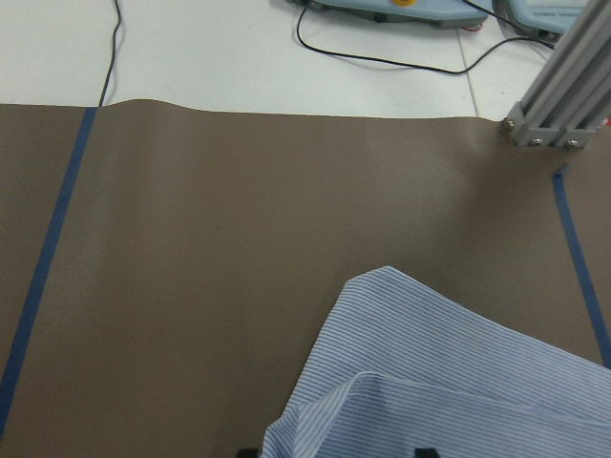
How far is the surface at x=66, y=311 from where the picture was taken, in centimeters? No need to be exact. 30 cm.
Is the camera closer to the surface at x=253, y=311 than to the surface at x=563, y=117? Yes or no? Yes.
Find the depth of the surface at x=31, y=374. Use centimeters. No need to be exact. 28 cm.
Find the distance between the surface at x=5, y=322 and the camera. Use centimeters. No need to be exact. 29 cm.
Tell me how far into the scene the surface at x=511, y=127 sits, measured from the camera. Use centimeters. No need to be exact. 39 cm.
Let me know the depth of the surface at x=228, y=366. Use centimeters. No need to be exact. 29 cm.
The surface at x=31, y=374 to the surface at x=253, y=311, how far, in centimeters? No need to be exact. 14 cm.
Estimate the distance that separates the surface at x=5, y=322 and the surface at x=511, y=127. Use centimeters. No need to be exact. 42 cm.
